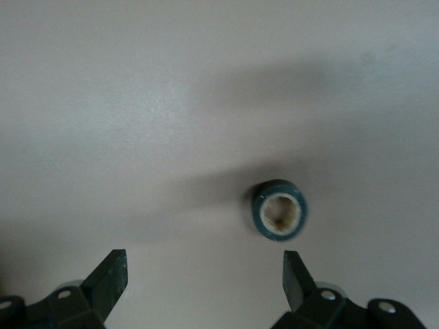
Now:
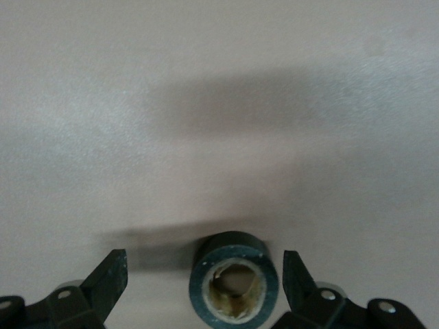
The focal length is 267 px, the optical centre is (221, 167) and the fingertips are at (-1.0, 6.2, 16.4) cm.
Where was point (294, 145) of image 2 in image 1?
[314, 113]
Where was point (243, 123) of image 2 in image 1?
[273, 98]
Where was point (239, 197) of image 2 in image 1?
[276, 151]
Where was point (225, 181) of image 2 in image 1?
[261, 140]
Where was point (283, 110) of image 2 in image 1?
[304, 87]
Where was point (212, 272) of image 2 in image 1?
[266, 202]
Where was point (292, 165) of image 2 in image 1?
[313, 127]
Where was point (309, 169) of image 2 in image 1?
[327, 130]
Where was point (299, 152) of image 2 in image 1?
[318, 118]
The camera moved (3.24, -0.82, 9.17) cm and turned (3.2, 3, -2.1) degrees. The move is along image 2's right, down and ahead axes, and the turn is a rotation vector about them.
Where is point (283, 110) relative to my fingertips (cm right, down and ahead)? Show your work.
Same point in image 1: (304, 87)
Lens distortion: small
Without the rotation = (304, 87) rotated by (-3.2, -3, 2.1) degrees = (290, 107)
Parallax in x = 290 - 283 = 7 px, too small to triangulate
Depth by eye ≈ 14.5 cm
Right of the camera = (x - centre x) · depth / focal length = (283 - 221) · 14.5 / 267 = 3.4 cm
Down from the camera = (y - centre y) · depth / focal length = (110 - 167) · 14.5 / 267 = -3.1 cm
Offset = (right, down, depth) - fingertips = (3.4, -3.1, 14.5) - (-1.0, 6.2, 16.4) = (4.4, -9.3, -1.9) cm
Between the fingers? no
